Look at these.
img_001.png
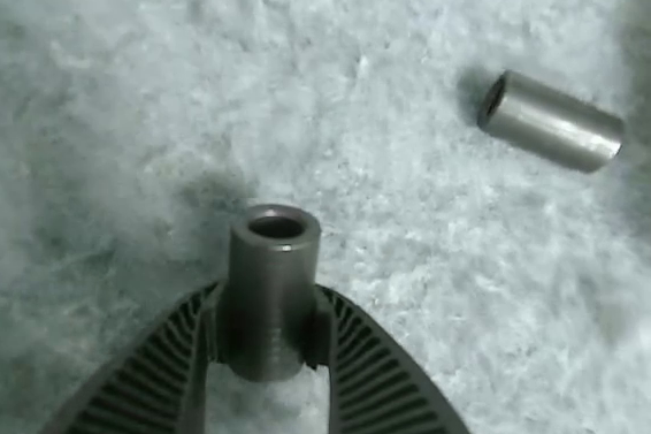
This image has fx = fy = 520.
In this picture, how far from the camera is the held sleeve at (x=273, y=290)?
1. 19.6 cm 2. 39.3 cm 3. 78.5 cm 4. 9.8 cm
4
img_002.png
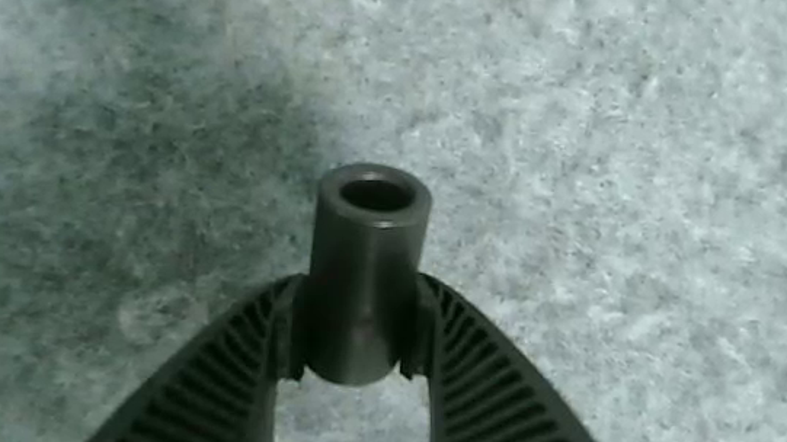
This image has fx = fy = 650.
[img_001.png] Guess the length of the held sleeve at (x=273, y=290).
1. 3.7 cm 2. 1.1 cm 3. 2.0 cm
1
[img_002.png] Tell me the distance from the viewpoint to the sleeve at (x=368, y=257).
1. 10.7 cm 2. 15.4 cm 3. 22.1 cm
1
